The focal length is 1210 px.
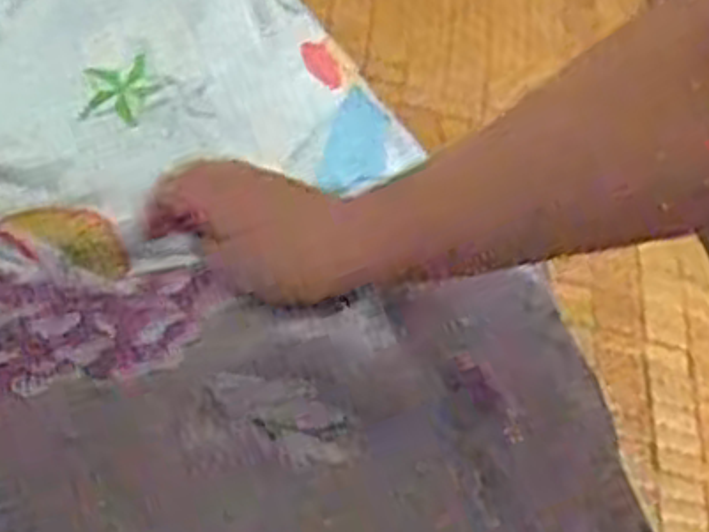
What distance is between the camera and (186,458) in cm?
52.5

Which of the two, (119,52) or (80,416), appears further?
(119,52)

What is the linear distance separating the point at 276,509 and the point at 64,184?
0.275 metres

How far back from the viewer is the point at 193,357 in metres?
0.557

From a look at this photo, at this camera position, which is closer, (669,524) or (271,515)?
(271,515)

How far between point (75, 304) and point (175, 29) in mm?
227

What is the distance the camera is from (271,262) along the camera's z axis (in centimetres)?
59.6

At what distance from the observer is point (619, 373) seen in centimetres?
81.0

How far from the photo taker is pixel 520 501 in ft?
1.762

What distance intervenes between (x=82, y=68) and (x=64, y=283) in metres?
0.165

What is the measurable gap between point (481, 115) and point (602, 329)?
9.35 inches

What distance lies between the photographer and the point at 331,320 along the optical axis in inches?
22.88

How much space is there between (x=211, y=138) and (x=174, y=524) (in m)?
0.288

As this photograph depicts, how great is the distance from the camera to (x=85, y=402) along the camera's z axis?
1.769ft

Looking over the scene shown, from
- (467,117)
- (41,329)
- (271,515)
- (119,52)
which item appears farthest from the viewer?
(467,117)

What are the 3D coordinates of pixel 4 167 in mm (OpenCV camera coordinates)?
(-207, -59, 698)

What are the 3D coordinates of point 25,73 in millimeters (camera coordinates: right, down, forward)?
(-197, -116, 707)

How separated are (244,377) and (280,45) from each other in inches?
11.85

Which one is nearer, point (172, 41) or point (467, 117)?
point (172, 41)

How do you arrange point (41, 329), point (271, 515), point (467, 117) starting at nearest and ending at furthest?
point (271, 515)
point (41, 329)
point (467, 117)

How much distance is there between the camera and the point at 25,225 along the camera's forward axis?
27.08 inches

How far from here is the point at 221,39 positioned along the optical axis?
75.9 centimetres

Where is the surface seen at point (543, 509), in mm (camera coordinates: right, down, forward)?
(77, 102, 535)
